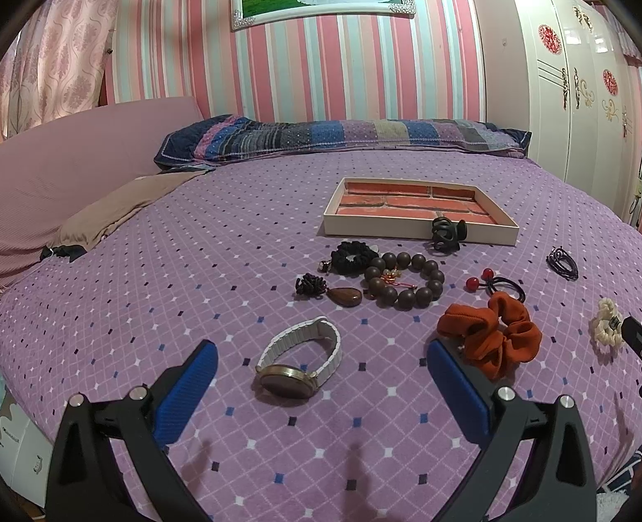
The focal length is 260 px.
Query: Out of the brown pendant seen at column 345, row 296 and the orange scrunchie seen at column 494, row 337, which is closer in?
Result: the orange scrunchie
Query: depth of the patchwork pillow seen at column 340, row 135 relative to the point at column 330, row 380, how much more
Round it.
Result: around 96 centimeters
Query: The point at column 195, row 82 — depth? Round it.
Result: around 153 centimeters
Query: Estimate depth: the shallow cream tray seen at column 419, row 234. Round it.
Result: around 37 centimeters
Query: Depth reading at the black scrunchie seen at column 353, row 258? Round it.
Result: around 31 centimeters
